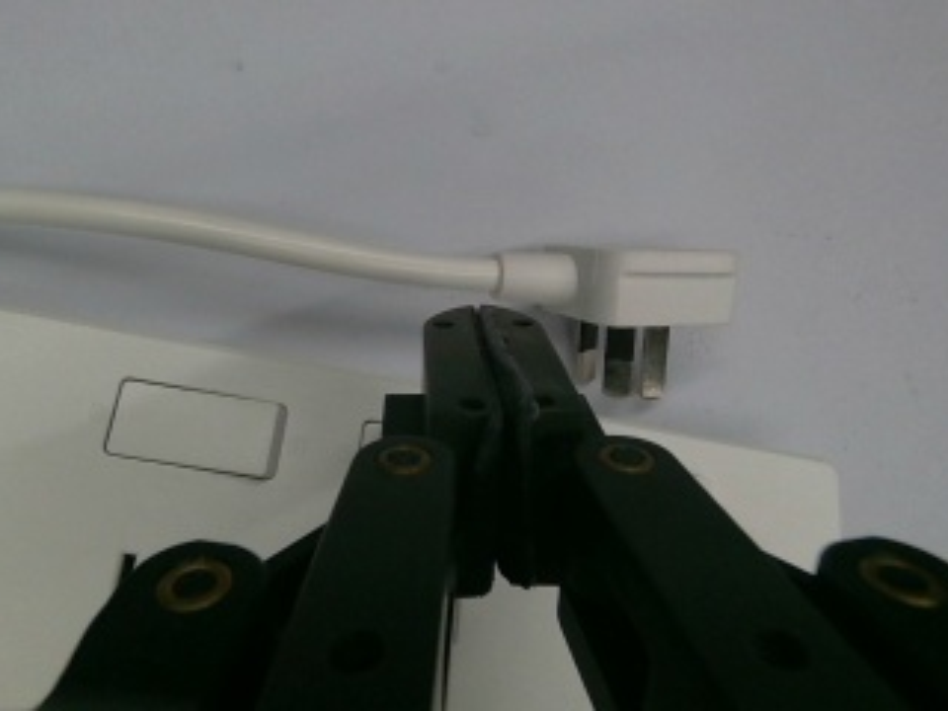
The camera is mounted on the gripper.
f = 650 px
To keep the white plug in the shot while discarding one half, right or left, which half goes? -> left
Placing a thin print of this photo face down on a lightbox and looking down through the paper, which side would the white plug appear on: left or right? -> left
